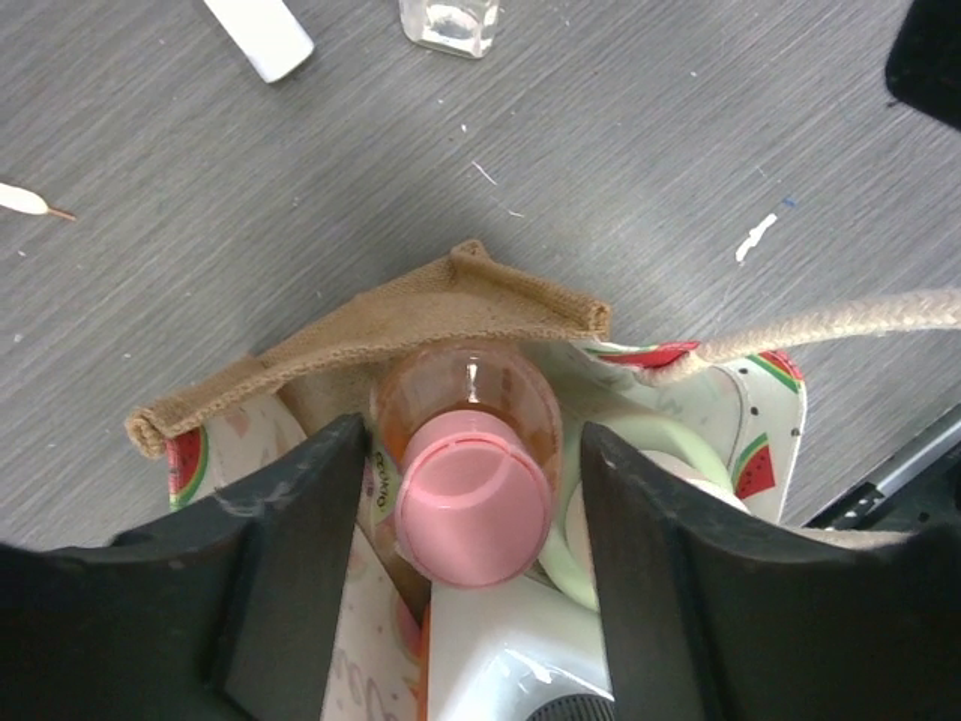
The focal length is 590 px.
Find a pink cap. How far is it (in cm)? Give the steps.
Location: (472, 511)
Edges: (397, 498), (550, 498)
Size in pixels = 550 − 397 = 153 px
Actual size ≈ 2.9 cm
Depth = focal length × actual size ÷ size in pixels = 590 × 2.9 ÷ 153 = 11.2 cm
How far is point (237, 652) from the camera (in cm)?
6.8
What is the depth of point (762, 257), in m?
0.319
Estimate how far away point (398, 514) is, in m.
0.112
